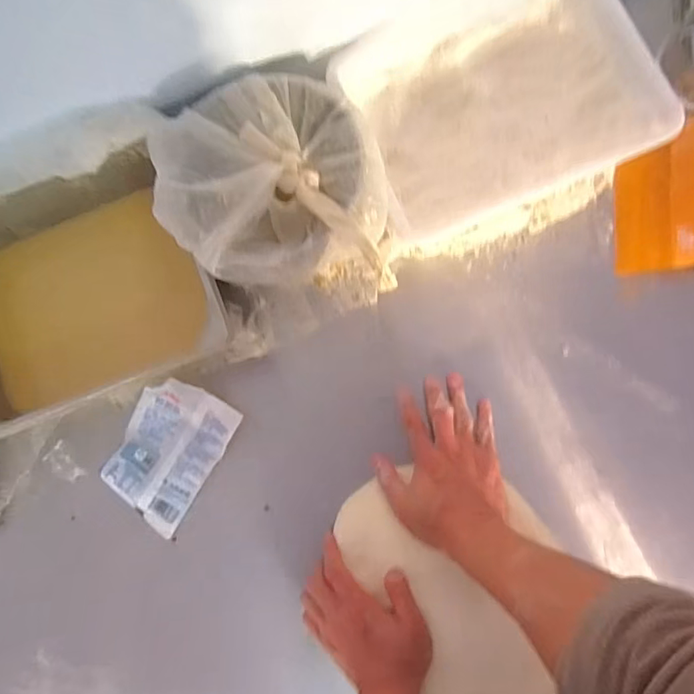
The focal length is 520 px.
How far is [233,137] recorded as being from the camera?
508mm

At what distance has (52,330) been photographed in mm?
697

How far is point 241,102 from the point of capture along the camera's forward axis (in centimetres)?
52.6

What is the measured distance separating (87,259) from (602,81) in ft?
2.26

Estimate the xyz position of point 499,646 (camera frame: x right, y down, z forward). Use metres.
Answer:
(0.150, 0.294, 0.519)

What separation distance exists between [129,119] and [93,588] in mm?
532

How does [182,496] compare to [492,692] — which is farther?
[182,496]

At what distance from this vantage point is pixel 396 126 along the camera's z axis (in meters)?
0.60

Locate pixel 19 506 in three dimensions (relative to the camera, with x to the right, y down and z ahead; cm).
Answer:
(-40.3, 19.6, 64.3)

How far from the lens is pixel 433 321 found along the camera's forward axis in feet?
2.07

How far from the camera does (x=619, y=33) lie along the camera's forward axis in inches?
22.00

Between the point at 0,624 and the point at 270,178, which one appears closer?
the point at 270,178

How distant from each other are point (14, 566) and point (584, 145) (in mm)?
831

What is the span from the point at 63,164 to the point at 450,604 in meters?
0.60

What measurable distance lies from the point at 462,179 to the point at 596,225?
177mm

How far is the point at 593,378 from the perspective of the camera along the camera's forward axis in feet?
1.96

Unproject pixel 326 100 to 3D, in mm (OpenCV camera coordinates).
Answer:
(-21, -254, 530)

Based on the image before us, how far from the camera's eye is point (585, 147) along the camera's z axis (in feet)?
1.90

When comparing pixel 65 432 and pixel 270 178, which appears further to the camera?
pixel 65 432

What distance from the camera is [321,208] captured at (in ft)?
1.67

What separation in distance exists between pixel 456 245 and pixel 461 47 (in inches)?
8.90
